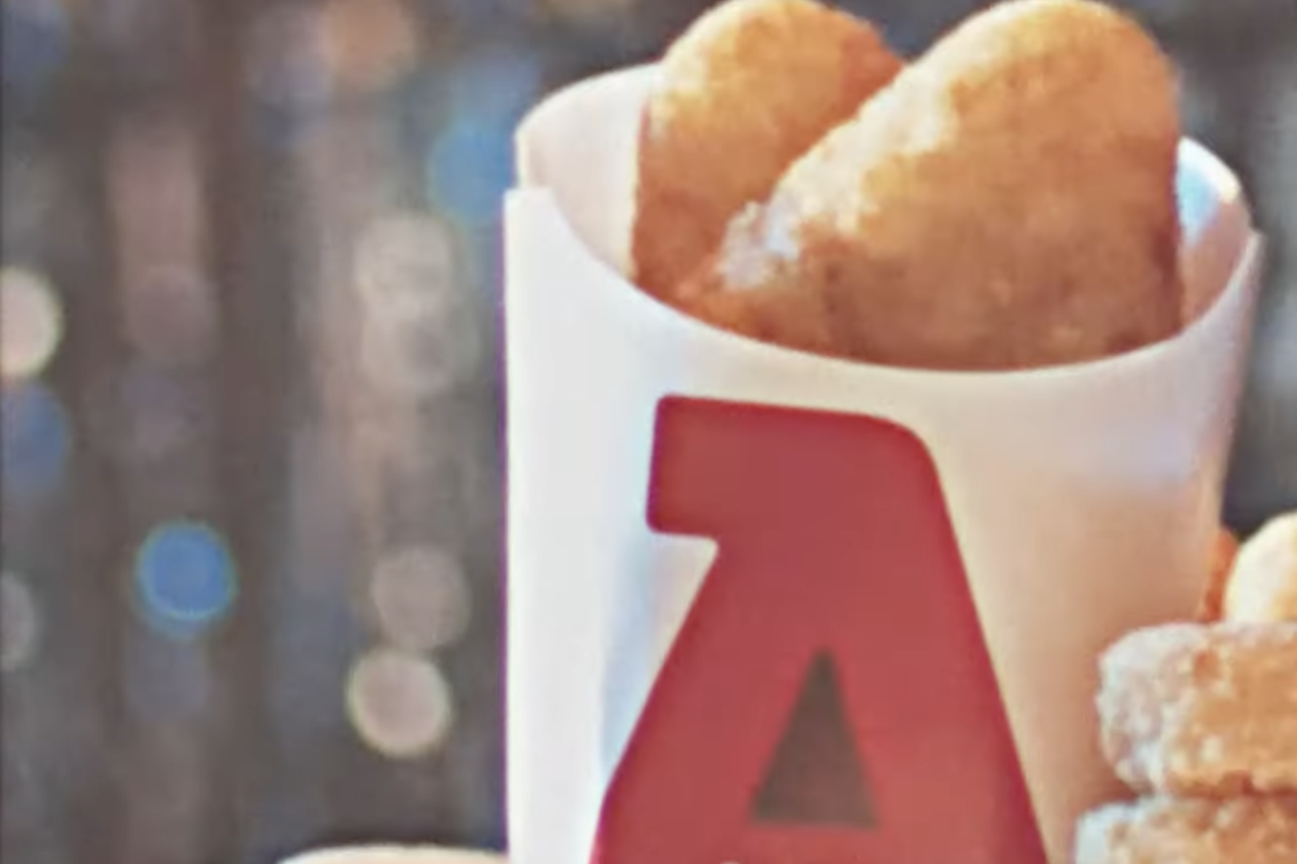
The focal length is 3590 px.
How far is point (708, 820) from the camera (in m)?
0.42
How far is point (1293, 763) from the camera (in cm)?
38.7
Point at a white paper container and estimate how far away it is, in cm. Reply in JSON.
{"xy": [998, 447], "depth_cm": 41.7}
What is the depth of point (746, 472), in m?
0.42
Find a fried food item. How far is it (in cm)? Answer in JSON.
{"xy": [977, 207], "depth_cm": 42.5}
